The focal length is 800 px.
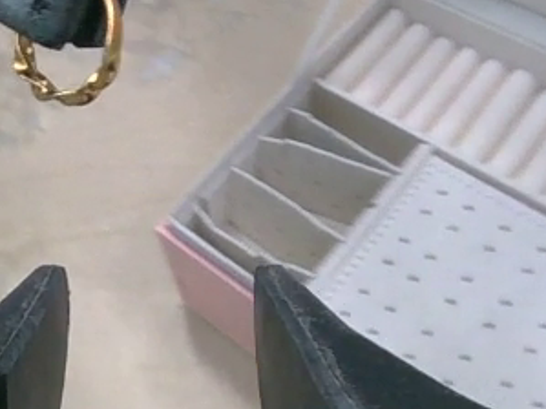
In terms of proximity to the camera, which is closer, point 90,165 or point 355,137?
point 355,137

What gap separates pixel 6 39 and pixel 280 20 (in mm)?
179

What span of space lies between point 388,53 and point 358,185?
0.075m

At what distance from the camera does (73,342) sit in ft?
1.287

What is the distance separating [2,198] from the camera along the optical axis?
440 millimetres

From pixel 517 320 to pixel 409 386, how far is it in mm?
231

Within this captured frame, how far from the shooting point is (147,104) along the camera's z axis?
0.468 m

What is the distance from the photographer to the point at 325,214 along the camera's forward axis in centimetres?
36.1

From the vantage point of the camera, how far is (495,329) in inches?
12.11

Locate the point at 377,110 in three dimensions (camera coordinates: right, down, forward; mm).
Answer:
(44, -42, 360)

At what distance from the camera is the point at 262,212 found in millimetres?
345

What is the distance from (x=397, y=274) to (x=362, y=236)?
21 mm

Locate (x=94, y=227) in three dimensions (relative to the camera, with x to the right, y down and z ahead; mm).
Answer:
(-99, 12, 426)

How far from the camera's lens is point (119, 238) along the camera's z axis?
16.61 inches

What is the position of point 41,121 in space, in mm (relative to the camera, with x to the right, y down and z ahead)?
(-141, -50, 467)

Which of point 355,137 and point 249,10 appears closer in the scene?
point 355,137

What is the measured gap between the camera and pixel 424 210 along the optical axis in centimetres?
33.5

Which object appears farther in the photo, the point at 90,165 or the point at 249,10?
the point at 249,10

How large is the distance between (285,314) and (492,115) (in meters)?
0.270

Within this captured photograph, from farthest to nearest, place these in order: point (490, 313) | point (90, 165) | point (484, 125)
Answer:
point (90, 165), point (484, 125), point (490, 313)

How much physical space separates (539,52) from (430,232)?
101mm

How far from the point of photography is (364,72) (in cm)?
38.0

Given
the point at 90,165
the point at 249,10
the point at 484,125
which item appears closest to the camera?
the point at 484,125
